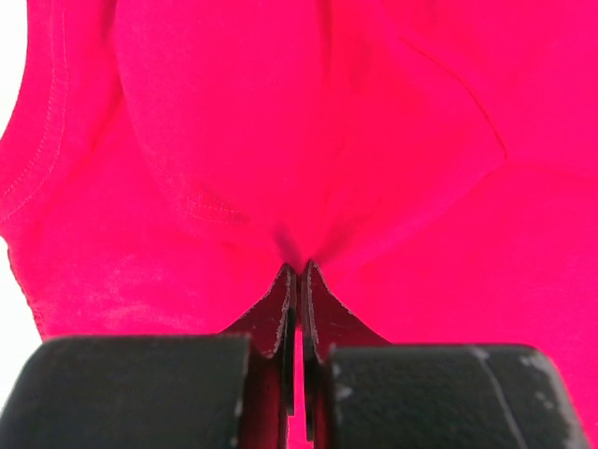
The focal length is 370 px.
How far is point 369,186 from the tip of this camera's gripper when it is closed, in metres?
0.048

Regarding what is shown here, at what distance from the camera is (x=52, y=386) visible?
3.1cm

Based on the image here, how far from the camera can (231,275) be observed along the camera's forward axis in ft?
0.609

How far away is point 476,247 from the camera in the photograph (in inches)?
6.83

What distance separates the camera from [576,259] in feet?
0.560

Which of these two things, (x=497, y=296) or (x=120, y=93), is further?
(x=497, y=296)

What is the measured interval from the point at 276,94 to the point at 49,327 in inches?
6.50

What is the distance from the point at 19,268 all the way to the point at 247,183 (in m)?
0.125

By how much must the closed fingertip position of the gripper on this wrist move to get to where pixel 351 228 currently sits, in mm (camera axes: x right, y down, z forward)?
(23, -17, 14)

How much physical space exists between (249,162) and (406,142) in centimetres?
6.8

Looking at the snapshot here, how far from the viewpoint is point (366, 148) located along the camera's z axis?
0.157m

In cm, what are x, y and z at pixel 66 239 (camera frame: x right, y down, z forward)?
(-11.7, 0.7, 17.9)

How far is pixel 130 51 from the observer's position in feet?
0.477

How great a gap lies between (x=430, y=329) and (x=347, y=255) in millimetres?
64

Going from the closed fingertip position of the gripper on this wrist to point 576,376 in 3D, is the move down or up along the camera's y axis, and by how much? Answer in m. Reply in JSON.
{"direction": "down", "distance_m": 0.061}

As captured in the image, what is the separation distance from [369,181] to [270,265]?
0.210 ft

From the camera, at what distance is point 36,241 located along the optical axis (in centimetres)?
17.9

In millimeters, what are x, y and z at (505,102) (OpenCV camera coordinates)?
(81, -50, 147)

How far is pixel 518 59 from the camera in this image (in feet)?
0.464

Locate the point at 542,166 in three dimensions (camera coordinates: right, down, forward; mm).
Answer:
(105, -26, 159)

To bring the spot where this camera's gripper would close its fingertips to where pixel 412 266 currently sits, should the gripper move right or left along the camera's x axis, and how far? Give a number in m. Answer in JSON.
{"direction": "right", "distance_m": 0.054}

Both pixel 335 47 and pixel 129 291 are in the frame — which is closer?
pixel 335 47

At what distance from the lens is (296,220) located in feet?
0.542

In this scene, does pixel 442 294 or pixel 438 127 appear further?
pixel 442 294

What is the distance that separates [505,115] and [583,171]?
4.5 centimetres
